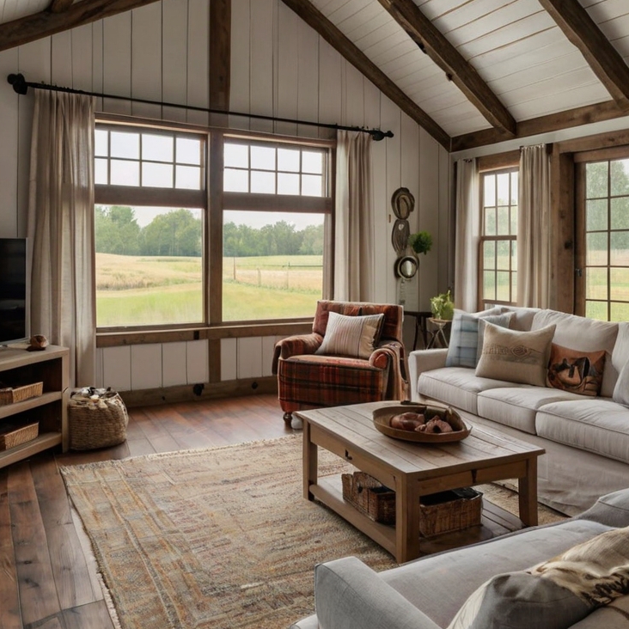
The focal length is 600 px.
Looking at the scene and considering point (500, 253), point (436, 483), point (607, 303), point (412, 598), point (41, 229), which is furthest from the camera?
point (500, 253)

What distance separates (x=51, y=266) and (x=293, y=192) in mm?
2365

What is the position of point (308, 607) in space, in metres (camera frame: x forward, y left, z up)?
(2.19, 0.02, -1.05)

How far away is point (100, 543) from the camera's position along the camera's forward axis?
263cm

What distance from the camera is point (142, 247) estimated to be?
506cm

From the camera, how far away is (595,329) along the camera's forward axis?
362 cm

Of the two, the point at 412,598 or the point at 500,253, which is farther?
the point at 500,253

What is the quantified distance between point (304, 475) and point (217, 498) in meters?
0.46

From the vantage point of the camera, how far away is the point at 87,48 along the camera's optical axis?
4605mm

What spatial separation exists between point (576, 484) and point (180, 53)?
4.40 meters

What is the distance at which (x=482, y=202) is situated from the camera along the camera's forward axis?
637 centimetres

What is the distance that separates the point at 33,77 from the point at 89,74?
425 mm

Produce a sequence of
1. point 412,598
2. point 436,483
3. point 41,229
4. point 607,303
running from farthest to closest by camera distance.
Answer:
point 607,303 > point 41,229 > point 436,483 > point 412,598

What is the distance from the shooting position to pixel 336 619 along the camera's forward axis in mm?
1260

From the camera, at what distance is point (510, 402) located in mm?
3398

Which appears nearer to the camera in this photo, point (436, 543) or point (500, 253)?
point (436, 543)

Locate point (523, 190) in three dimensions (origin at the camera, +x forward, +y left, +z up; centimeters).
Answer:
(556, -193, 115)

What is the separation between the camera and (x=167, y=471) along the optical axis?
352cm

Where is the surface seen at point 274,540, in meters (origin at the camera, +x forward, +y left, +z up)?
(2.68, 0.18, -0.99)

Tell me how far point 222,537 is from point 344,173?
3979 mm

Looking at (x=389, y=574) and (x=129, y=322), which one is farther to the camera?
(x=129, y=322)

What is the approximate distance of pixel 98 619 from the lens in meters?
2.10

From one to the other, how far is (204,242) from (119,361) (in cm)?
128
